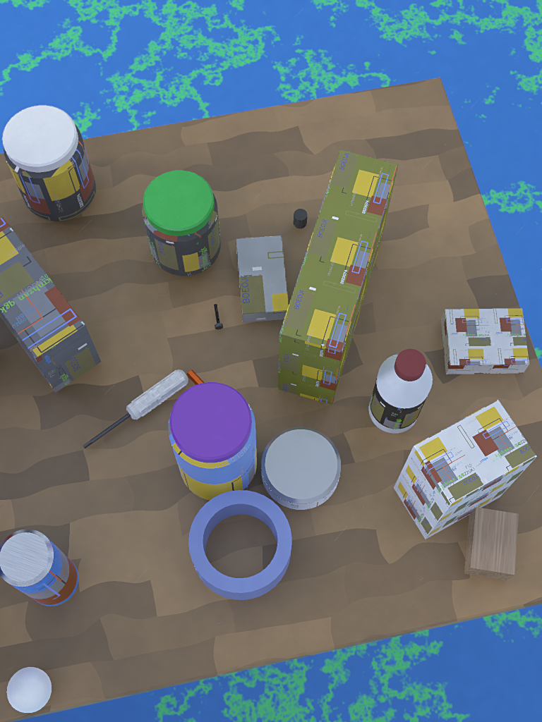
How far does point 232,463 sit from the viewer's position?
0.909 metres

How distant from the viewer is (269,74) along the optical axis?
2143 mm

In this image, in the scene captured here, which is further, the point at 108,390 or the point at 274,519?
the point at 108,390

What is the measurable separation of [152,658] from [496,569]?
36.2 cm

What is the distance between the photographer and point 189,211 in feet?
3.417

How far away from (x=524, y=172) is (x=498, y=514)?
123.9 centimetres

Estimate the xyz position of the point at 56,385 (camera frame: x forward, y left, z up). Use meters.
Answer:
(1.061, 0.240, -0.027)

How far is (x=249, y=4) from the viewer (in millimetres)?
2219

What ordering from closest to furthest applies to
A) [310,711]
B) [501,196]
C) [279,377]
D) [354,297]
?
1. [354,297]
2. [279,377]
3. [310,711]
4. [501,196]

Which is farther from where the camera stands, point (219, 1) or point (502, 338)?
point (219, 1)

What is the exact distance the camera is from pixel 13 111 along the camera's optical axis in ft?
6.898

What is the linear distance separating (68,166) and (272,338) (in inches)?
11.91

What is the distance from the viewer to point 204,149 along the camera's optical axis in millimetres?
1200

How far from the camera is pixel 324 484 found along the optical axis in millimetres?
1000

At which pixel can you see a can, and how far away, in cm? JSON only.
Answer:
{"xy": [37, 567], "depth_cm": 86.8}

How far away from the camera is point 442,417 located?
1.066m

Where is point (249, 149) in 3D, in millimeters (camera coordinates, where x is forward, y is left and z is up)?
(1201, 27, 267)

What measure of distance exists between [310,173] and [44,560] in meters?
0.583
